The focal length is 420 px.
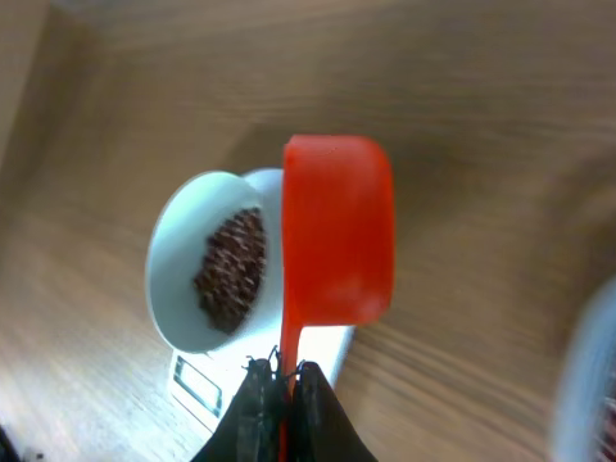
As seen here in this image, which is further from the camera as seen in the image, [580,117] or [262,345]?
[262,345]

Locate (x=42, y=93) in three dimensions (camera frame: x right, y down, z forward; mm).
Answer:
(-510, -266, 777)

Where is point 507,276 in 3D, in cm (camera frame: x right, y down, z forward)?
(11.4, 2.6, 24.1)

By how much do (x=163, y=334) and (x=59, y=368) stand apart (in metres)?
0.355

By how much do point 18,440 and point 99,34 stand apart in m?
0.627

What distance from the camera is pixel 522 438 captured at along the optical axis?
221 millimetres

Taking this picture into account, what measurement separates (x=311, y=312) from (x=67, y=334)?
0.552m

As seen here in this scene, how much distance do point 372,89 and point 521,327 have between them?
0.197 m

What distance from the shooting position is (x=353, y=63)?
13.32 inches

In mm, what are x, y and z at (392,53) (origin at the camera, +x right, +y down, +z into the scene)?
(64, -135, 318)

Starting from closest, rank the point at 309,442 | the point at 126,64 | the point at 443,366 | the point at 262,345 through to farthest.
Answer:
the point at 309,442, the point at 443,366, the point at 262,345, the point at 126,64

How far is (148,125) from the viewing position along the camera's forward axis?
513 mm

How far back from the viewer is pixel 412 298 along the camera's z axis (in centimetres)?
27.1

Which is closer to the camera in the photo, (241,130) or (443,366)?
(443,366)

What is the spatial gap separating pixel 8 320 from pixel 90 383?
30.2 centimetres

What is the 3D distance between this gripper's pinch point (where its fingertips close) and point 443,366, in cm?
18.4

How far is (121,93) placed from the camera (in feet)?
1.885

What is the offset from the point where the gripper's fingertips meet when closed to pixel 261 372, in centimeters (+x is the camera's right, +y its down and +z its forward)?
(-0.6, -0.6, -1.2)

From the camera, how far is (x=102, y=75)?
2.050 feet

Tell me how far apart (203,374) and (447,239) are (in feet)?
0.726

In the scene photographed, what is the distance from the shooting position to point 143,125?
52.0 centimetres

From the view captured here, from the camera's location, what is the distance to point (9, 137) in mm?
842

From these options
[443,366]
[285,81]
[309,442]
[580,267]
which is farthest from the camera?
[285,81]

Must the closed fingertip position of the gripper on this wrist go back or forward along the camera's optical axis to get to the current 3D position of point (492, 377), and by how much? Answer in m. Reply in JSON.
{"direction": "forward", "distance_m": 0.140}

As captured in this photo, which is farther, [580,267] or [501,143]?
[501,143]

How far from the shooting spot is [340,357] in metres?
0.288

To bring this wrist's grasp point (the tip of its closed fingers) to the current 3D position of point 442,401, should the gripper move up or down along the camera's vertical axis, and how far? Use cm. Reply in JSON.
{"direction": "down", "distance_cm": 6.6}
